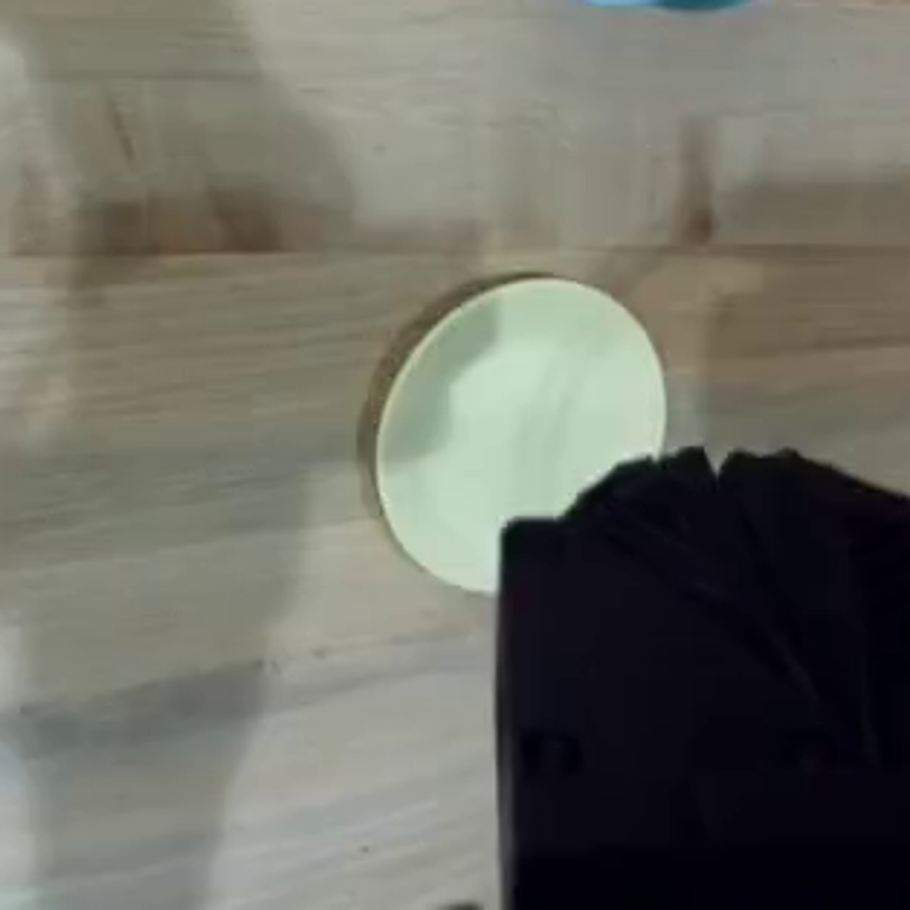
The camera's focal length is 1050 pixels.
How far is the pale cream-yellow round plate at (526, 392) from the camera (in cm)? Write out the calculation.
Actual span ≈ 11.2 cm
Opposite edges: (390, 520), (630, 314)
Span in pixels = √((630 − 390)² + (520 − 314)²) = 316 px
Depth = focal length × actual span ÷ span in pixels = 1050 × 11.2 ÷ 316 = 37.2 cm
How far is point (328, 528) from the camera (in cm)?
35.5
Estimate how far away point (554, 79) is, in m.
0.35
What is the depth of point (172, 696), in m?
0.35
